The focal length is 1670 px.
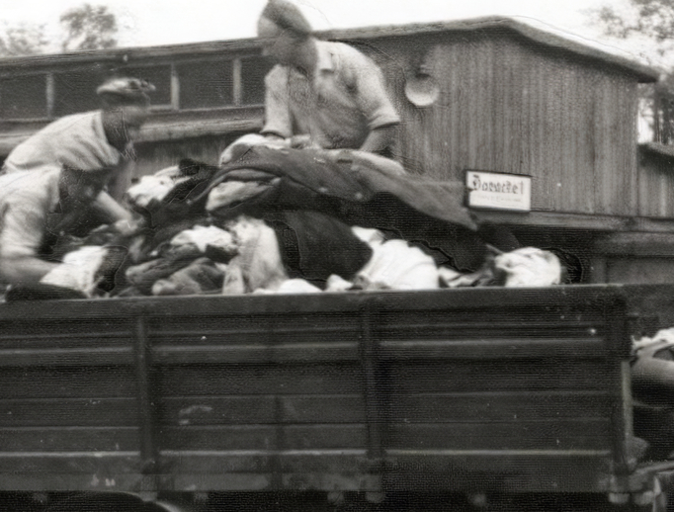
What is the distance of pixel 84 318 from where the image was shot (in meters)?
5.84

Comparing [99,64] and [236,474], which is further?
[99,64]

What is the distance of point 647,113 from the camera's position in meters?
7.46

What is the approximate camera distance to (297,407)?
18.0 feet

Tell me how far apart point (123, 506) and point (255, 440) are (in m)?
0.66

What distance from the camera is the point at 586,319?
5.00 m

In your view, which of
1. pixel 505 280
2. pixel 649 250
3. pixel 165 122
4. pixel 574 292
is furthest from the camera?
pixel 165 122

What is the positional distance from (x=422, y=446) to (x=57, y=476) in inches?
53.9

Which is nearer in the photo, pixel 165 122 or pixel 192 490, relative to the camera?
pixel 192 490

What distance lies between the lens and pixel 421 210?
20.5 ft

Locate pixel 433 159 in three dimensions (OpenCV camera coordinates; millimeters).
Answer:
(454, -455, 7875)

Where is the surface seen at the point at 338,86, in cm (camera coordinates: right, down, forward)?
(1, -70, 693)

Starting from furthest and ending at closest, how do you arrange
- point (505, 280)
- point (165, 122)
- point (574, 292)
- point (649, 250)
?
point (165, 122) > point (649, 250) > point (505, 280) > point (574, 292)

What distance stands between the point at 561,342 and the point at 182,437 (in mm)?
1398

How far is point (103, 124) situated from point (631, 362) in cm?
253

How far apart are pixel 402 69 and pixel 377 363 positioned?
265 centimetres

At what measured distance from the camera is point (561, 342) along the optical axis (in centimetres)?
504

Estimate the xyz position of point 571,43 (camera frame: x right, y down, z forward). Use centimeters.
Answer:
(104, -95, 738)

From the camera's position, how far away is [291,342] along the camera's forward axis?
5.47 metres

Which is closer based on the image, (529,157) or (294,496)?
(294,496)

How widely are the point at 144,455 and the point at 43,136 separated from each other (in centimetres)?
155

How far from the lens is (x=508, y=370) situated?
16.9 ft

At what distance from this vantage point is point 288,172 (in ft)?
20.0
